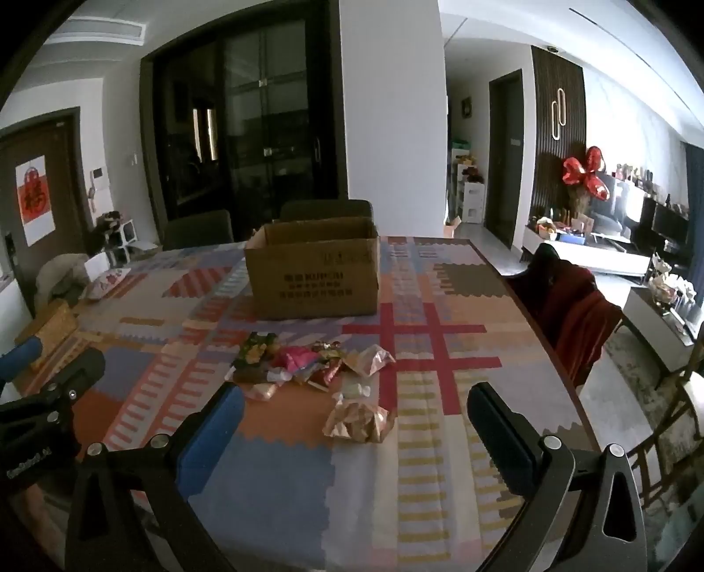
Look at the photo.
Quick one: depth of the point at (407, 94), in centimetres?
About 120.0 centimetres
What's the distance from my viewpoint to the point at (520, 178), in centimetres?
About 234.7 centimetres
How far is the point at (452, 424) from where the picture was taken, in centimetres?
About 30.7 centimetres
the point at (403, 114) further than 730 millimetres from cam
Yes
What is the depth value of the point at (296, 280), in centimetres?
About 46.4 centimetres
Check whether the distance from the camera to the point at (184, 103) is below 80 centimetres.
No
